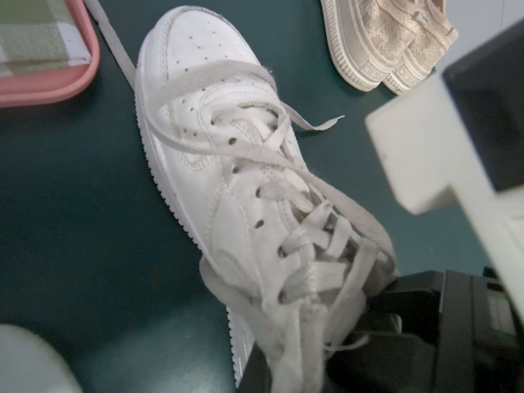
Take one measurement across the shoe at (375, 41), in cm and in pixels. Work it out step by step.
True size ≈ 8.4 cm
Endpoints: (327, 41), (411, 41)
Size in pixels = 411 - 327 = 84 px
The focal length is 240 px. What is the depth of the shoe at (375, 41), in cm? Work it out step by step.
Distance = focal length * true size / size in pixels = 240 * 8.4 / 84 = 24.0 cm
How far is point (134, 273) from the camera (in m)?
0.14
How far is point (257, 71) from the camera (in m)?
0.13
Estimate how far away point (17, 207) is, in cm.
11.5
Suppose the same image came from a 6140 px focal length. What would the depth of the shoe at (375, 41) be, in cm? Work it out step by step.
Distance = focal length * true size / size in pixels = 6140 * 8.4 / 84 = 614.0 cm
